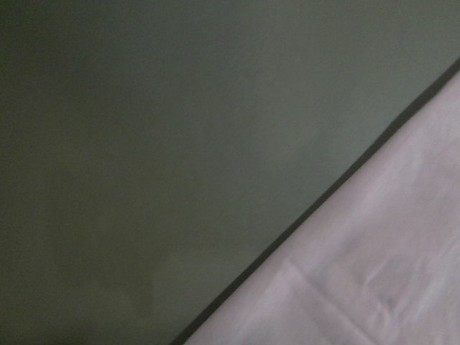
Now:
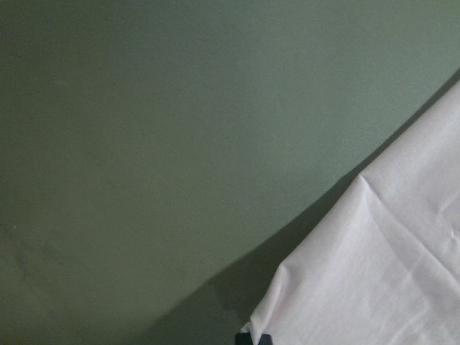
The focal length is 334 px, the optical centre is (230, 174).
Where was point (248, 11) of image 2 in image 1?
[202, 34]
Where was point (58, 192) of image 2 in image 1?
out of view
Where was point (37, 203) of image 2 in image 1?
out of view
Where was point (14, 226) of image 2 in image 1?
out of view
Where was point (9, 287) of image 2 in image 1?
out of view
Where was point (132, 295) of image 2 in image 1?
out of view
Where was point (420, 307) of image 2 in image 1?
out of view
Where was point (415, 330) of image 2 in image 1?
out of view
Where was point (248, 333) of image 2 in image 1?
out of view
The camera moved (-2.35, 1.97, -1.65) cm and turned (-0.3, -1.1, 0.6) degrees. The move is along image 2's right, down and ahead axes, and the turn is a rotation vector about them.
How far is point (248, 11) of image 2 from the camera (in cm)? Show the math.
Match in image 1: (202, 34)
Lens distortion: small
Without the rotation = (202, 34) rotated by (0.3, 1.1, -0.6) degrees = (207, 32)
Disparity in x = 207 − 248 = -41 px
Pixels from centre = 207 − 230 = -23 px
Depth = (focal length × move right − pixels from centre × move ahead) / disparity = (334 × (-2.35) − (-23) × (-1.65)) / (-41) = (-784.9 − 37.95) / (-41) = -822.85 / (-41) = 20.1 cm
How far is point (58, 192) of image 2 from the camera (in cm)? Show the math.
Match in image 1: out of view, so can't triangulate
Depth ≈ 18.4 cm
